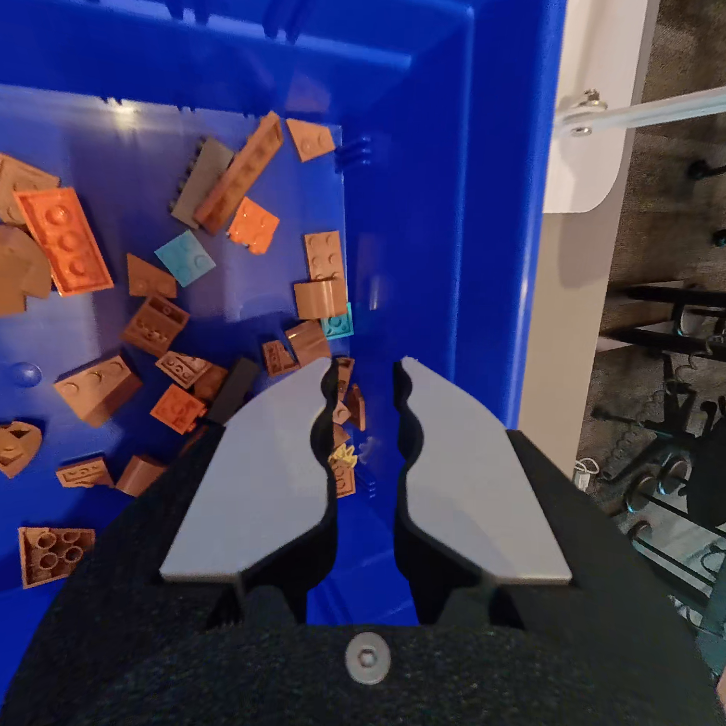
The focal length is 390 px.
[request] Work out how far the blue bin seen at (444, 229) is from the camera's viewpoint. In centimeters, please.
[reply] 12.8 cm
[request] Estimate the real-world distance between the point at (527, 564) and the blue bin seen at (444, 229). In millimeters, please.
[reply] 101 mm
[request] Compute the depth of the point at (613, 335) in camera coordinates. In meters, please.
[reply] 1.635 m
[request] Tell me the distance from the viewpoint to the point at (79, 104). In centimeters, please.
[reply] 13.7 cm
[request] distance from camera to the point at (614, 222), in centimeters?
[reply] 26.5 cm
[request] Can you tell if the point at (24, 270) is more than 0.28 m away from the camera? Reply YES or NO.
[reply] NO
